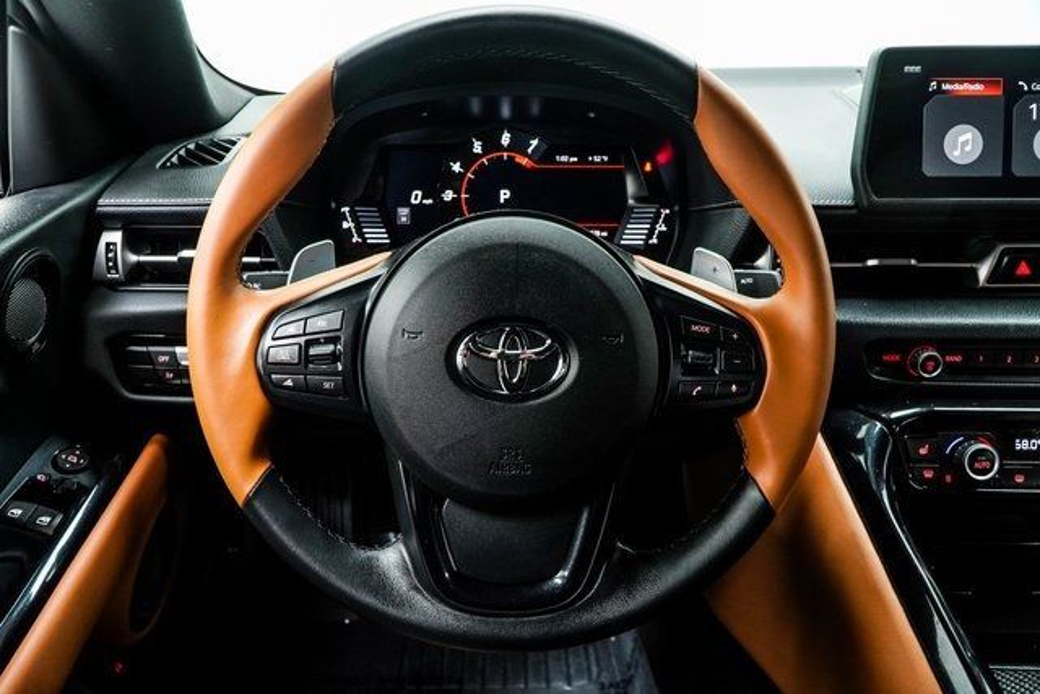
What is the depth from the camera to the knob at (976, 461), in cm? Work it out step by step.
Opposite edges: (958, 460), (1001, 460)
Physical size across the line of sight ≈ 3.0 cm
Size in the image = 1001 - 958 = 43 px
Focal length ≈ 780 px
Depth = focal length × physical size / size in the image = 780 × 3.0 / 43 = 54.4 cm
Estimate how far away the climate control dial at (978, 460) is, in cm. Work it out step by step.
Opposite edges: (956, 461), (1001, 461)
Physical size across the line of sight ≈ 3.1 cm
Size in the image = 1001 - 956 = 45 px
Depth = focal length × physical size / size in the image = 780 × 3.1 / 45 = 53.7 cm
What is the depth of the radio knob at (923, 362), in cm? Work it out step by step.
Opposite edges: (908, 362), (944, 362)
Physical size across the line of sight ≈ 2.6 cm
Size in the image = 944 - 908 = 36 px
Depth = focal length × physical size / size in the image = 780 × 2.6 / 36 = 56.3 cm
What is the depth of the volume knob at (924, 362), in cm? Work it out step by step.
Opposite edges: (907, 363), (944, 363)
Physical size across the line of sight ≈ 2.7 cm
Size in the image = 944 - 907 = 37 px
Depth = focal length × physical size / size in the image = 780 × 2.7 / 37 = 56.9 cm
